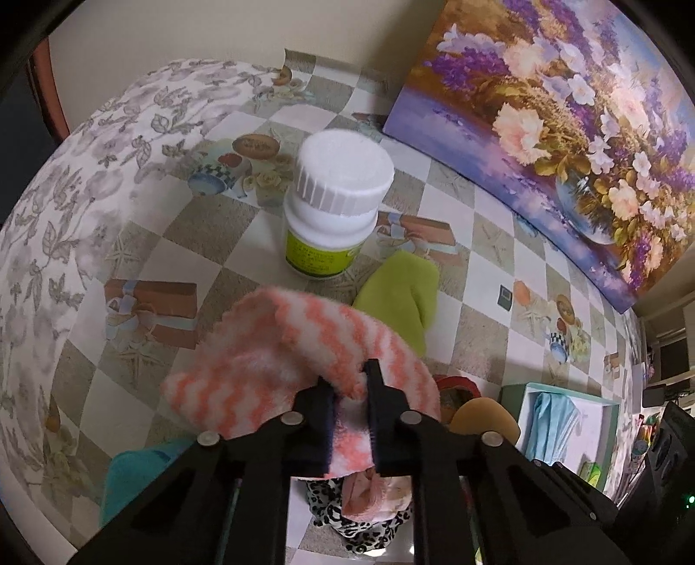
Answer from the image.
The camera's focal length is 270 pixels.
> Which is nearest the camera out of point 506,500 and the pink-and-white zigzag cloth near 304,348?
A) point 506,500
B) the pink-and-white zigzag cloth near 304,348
A) point 506,500
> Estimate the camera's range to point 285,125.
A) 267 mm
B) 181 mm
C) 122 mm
A) 267 mm
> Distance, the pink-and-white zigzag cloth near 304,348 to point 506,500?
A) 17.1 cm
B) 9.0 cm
B) 9.0 cm
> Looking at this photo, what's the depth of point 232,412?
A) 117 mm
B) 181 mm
A) 117 mm
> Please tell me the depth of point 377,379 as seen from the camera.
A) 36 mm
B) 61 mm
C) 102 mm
C) 102 mm
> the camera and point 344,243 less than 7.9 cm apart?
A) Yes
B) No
B) No
